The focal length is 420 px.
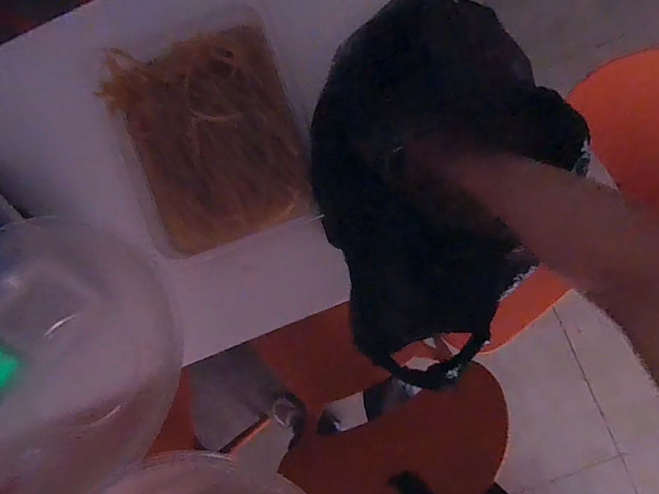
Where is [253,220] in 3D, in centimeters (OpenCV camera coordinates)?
(-11.0, -3.7, 58.9)

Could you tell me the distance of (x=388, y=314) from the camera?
0.456m

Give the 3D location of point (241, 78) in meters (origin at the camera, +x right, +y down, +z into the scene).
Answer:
(-0.126, -0.240, 0.589)

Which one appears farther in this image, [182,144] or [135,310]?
[182,144]

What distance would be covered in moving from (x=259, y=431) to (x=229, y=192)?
0.951 meters

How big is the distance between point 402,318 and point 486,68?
0.284 m

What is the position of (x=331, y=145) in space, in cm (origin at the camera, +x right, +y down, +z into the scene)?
(0.1, -11.5, 47.3)

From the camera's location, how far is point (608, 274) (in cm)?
33.2

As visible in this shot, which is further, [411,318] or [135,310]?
[135,310]

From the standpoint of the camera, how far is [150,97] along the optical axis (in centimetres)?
58.9

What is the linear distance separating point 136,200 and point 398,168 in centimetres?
35.8

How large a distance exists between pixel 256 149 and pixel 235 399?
103.0 centimetres

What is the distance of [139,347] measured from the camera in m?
0.498

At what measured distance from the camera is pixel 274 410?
1357 mm

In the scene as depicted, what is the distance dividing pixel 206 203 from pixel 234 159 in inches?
2.92

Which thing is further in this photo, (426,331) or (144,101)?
(144,101)

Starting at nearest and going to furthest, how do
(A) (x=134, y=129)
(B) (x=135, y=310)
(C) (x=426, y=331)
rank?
(C) (x=426, y=331) < (B) (x=135, y=310) < (A) (x=134, y=129)

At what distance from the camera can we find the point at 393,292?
46.2cm

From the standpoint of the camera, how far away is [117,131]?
57.8cm

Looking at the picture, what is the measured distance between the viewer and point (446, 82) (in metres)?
0.472

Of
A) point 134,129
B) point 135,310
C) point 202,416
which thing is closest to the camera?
point 135,310

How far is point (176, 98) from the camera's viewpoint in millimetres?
592

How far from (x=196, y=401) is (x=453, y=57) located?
1.207 meters
